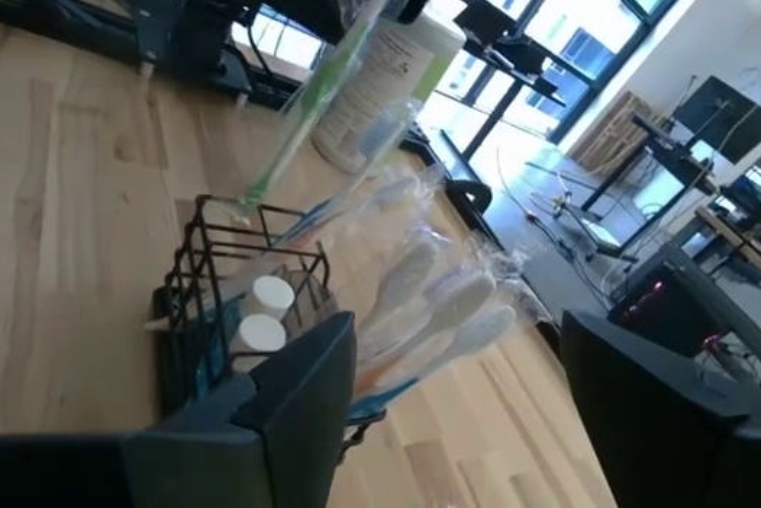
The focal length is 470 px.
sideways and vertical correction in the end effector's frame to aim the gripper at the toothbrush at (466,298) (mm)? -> 8 to the right, 35 down
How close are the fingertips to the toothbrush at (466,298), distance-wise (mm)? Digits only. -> 90
